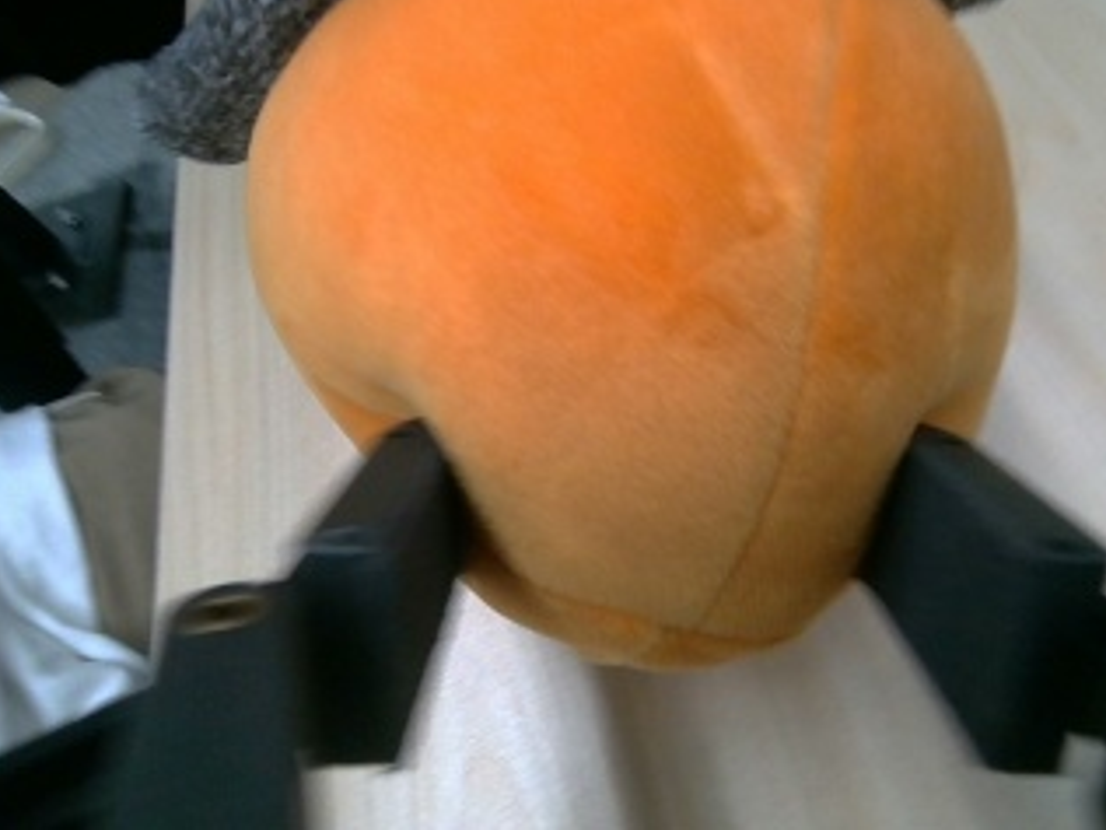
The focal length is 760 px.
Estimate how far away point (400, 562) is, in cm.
6.9
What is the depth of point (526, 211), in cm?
7.1
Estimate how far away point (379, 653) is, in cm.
6.9
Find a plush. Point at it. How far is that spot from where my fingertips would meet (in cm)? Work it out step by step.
Where the fingertips would meet: pixel (651, 454), depth: about 11.2 cm
Plush: pixel (638, 320), depth: about 7.1 cm
Ahead = object depth - fingertip depth = 7.1 - 11.2 = -4.1 cm
Right of the fingertips: about -0.4 cm
Down from the fingertips: about -1.5 cm
Distance = sqrt(ahead^2 + right^2 + down^2) = sqrt((-4.1)^2 + (-0.4)^2 + (-1.5)^2) = 4.4 cm
